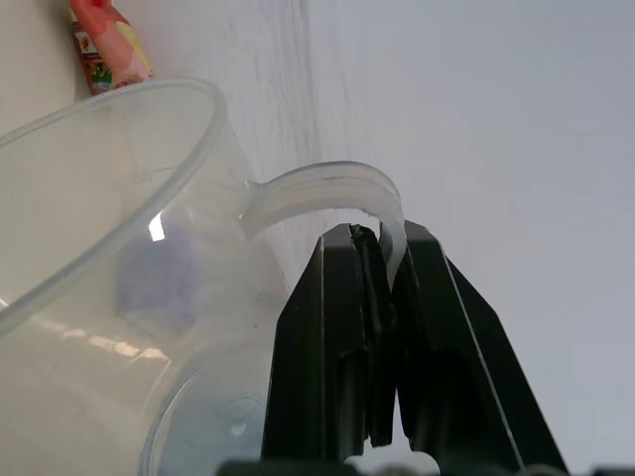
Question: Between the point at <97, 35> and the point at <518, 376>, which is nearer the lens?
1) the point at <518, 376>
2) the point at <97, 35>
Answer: 1) the point at <518, 376>

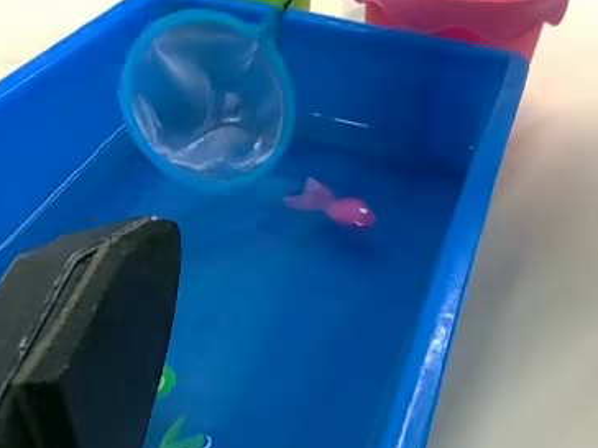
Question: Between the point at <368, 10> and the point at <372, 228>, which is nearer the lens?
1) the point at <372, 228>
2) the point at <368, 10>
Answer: 1) the point at <372, 228>

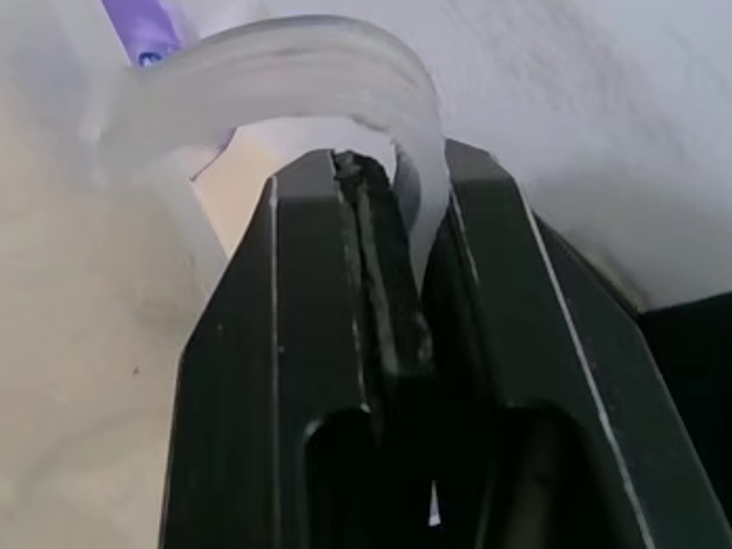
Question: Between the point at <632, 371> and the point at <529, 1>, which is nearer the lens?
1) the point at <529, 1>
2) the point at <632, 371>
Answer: 2) the point at <632, 371>

